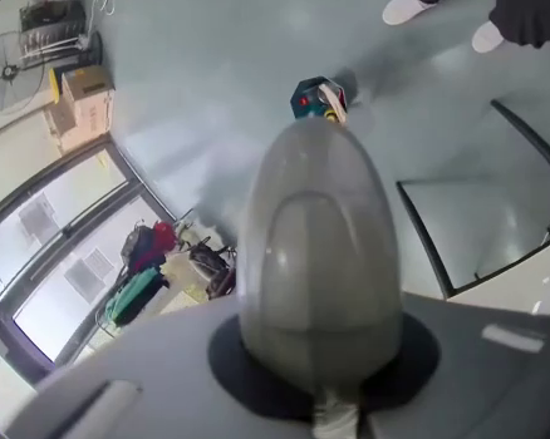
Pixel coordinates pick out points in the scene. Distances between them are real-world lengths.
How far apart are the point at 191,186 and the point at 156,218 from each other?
909 mm

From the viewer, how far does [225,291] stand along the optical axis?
6.695ft

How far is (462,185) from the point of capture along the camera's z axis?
730 millimetres

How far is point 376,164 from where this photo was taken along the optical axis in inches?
35.58

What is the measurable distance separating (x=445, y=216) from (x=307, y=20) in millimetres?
1339

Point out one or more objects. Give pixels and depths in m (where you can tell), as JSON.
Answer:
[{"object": "fan", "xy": [5, 87]}, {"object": "trash can", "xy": [315, 100], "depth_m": 0.660}]

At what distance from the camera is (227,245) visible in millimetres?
2276

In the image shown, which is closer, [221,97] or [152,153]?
[221,97]

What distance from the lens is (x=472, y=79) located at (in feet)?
1.316

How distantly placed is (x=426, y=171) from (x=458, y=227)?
0.517m

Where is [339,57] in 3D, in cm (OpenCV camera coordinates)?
(26.7, -72.0, 62.1)

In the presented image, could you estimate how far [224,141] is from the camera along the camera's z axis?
1245 mm

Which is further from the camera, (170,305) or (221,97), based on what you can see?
(170,305)

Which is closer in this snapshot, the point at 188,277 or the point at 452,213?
the point at 452,213

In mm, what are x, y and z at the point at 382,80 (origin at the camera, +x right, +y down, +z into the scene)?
(462, -608, 611)

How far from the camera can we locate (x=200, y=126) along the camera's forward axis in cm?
124.0

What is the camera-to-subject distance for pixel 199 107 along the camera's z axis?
1135 mm

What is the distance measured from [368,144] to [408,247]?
855 mm
